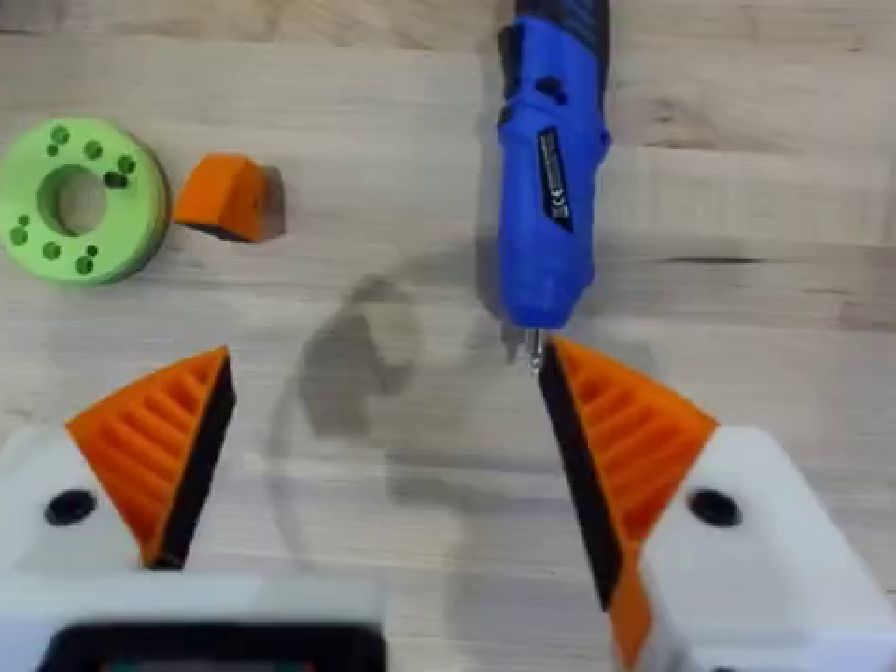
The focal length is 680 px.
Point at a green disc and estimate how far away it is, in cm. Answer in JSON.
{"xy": [68, 148], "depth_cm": 35.7}
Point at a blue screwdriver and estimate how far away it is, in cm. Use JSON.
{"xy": [553, 131], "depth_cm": 32.5}
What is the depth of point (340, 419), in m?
0.376
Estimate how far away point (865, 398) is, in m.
0.364
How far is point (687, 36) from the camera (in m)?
0.362
